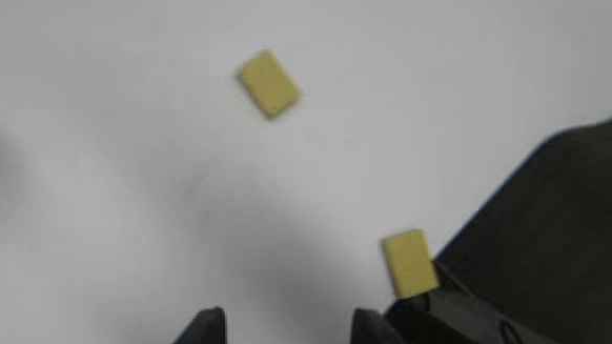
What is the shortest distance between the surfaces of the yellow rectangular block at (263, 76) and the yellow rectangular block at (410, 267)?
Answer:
86 millimetres
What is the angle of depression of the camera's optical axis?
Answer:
72°
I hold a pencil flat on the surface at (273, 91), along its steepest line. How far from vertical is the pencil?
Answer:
83°
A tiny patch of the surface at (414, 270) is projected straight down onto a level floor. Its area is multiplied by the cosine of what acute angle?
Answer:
5°
